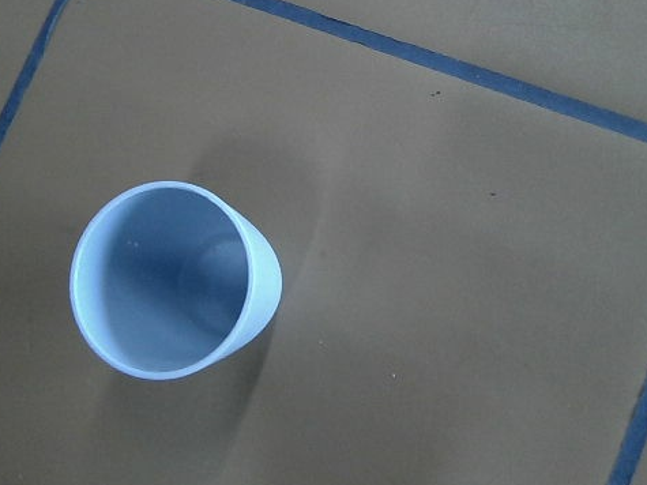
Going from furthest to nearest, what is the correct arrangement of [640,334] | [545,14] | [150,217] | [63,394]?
[63,394] → [545,14] → [640,334] → [150,217]

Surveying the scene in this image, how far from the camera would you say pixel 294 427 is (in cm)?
34.3

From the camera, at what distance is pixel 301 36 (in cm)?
36.2

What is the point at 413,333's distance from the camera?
33.8cm

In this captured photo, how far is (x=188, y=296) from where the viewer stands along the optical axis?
34.9 centimetres

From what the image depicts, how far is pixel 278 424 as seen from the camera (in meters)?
0.345

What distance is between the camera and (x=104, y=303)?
0.277 m

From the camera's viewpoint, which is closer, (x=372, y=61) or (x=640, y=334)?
(x=640, y=334)

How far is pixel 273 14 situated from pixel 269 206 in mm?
115

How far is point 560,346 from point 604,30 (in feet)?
0.564

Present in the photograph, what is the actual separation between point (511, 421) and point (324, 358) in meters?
0.101

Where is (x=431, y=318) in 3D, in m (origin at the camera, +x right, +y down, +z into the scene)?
(0.057, 0.040, 0.337)

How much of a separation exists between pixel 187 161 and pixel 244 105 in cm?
4.7

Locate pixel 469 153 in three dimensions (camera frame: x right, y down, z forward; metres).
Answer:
(0.080, -0.049, 0.341)

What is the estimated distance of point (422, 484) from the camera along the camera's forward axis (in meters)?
0.331

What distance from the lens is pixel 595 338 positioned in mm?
324

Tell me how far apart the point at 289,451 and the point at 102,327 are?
13.0cm

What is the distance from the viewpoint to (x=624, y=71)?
1.090 ft

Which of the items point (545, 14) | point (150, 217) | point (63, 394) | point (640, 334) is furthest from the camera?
point (63, 394)

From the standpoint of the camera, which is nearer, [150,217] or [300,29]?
[150,217]

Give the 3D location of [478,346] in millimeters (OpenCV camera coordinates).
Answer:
(81, 54, 332)

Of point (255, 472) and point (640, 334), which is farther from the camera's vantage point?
point (255, 472)

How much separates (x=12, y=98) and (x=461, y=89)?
271 millimetres
